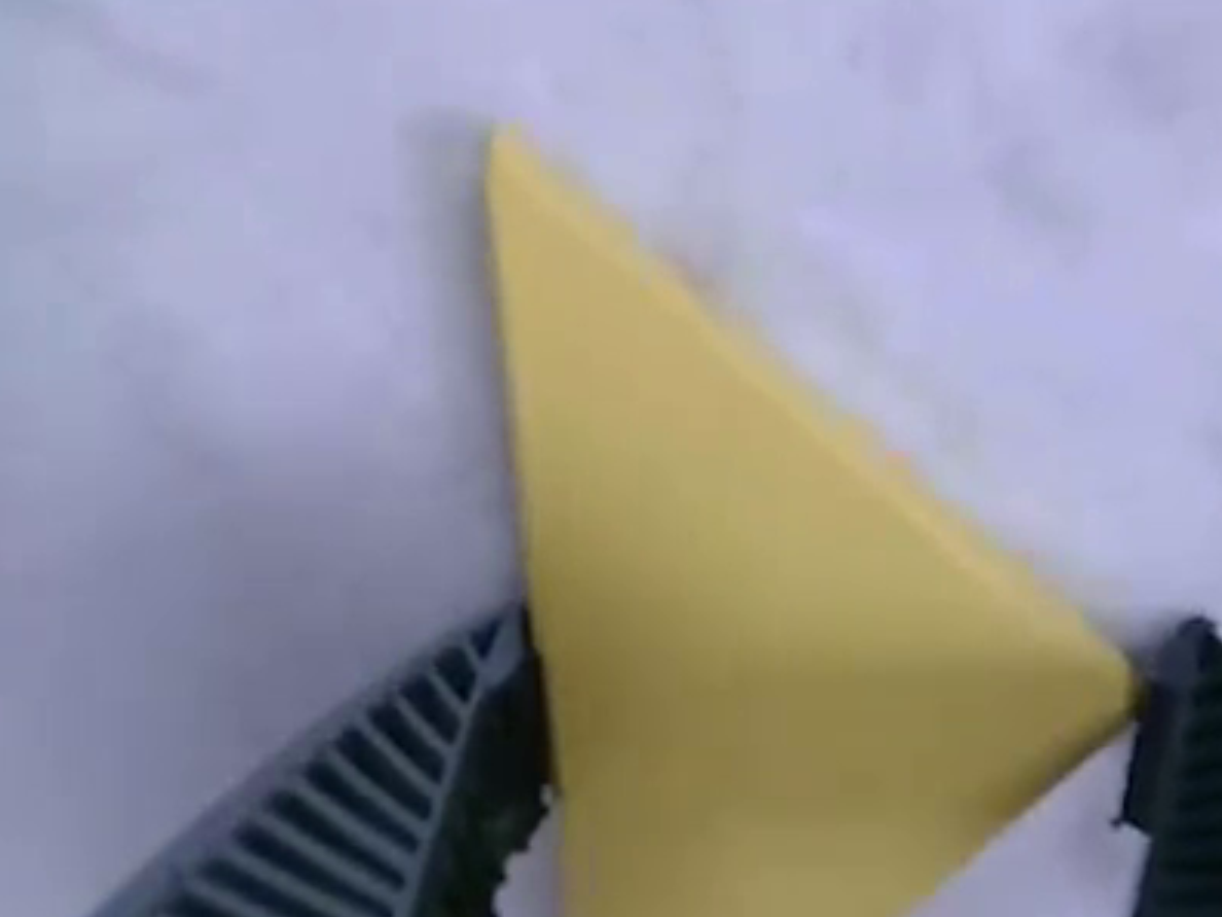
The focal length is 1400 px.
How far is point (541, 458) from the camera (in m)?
0.110
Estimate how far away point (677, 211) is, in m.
0.102
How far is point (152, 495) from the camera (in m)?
0.111
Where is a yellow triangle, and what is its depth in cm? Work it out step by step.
Position in the image: (813, 693)
Edges: (538, 640), (1034, 582)
Apparent span = √((1034 - 538)² + (640 - 582)²) = 499 px
True span ≈ 4.1 cm
Depth = focal length · true span / apparent span = 1400 · 4.1 / 499 = 11.5 cm
